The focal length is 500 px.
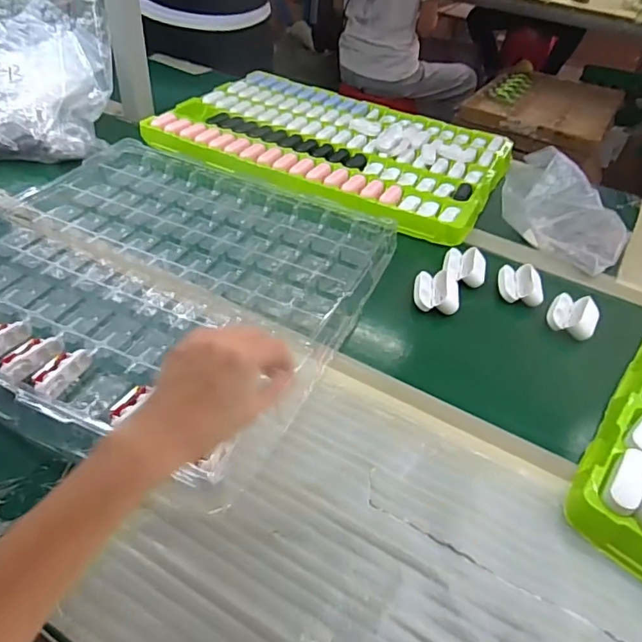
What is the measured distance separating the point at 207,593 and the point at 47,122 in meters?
0.756

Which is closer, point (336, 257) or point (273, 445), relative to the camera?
point (273, 445)

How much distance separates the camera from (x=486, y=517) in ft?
1.381

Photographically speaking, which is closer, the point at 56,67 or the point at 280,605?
the point at 280,605

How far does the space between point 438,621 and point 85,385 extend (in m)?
0.370

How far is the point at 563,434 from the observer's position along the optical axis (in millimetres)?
521

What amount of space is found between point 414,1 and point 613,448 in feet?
6.243

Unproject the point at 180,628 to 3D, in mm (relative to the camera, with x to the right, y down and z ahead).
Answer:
(-96, 209, 339)

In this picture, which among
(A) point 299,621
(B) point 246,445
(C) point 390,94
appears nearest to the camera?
(A) point 299,621

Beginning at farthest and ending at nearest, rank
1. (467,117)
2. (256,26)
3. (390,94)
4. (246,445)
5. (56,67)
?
(390,94)
(467,117)
(256,26)
(56,67)
(246,445)

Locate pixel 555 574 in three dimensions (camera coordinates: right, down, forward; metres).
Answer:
(0.181, 0.195, 0.389)

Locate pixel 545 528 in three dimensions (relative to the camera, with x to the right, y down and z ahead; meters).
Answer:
(0.185, 0.171, 0.418)

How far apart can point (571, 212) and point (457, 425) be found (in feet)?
1.343

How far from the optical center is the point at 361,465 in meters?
0.444

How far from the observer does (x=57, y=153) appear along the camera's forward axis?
0.799 m

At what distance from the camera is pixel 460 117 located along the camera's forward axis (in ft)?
5.841

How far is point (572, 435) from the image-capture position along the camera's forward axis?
0.516 meters

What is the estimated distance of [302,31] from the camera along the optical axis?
2.286 meters

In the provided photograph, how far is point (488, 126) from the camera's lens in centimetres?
173.9

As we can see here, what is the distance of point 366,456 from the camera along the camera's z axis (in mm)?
451

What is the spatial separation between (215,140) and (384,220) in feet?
1.177

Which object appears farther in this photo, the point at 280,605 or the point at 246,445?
the point at 246,445

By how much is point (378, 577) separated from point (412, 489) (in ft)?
0.273
